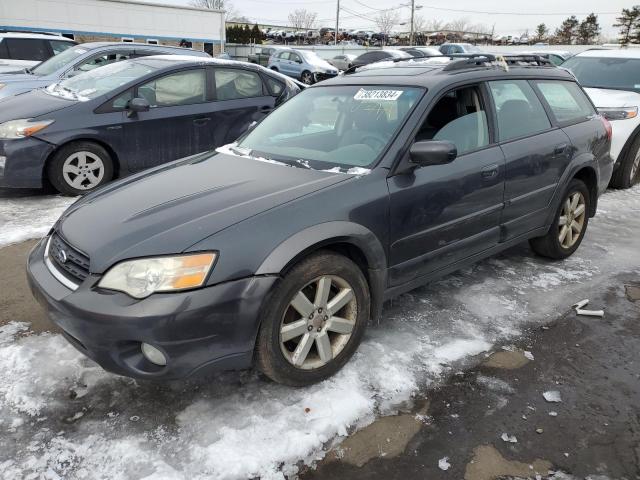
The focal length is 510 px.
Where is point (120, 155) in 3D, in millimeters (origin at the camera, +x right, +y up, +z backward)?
(-2273, 963, -5816)

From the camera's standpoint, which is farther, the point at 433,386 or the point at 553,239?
the point at 553,239

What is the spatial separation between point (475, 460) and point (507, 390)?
59 cm

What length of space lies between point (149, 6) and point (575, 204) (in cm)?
3533

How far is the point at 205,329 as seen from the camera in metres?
2.19

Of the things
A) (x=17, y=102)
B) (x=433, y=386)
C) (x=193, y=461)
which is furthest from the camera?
(x=17, y=102)

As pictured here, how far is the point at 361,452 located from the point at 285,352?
574 mm

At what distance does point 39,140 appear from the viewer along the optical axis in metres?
5.33

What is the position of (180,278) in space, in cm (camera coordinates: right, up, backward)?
(-59, -16, -217)

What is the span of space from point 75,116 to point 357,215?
13.9 ft

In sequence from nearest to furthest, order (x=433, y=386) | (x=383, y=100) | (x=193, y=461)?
(x=193, y=461) < (x=433, y=386) < (x=383, y=100)

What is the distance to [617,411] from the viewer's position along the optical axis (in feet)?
8.37

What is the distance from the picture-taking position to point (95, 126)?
558cm

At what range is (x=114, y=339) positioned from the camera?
2.18 m

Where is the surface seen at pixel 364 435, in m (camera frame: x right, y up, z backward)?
(0.20, -0.90, -2.35)

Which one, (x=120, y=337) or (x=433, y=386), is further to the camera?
(x=433, y=386)

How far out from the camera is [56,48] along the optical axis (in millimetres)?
12469

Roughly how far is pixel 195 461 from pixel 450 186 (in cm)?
205

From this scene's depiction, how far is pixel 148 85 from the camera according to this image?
5980 millimetres

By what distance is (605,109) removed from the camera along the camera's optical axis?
676cm

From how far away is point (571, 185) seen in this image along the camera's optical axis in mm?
4211

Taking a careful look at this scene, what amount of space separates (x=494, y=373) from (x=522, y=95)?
7.05ft
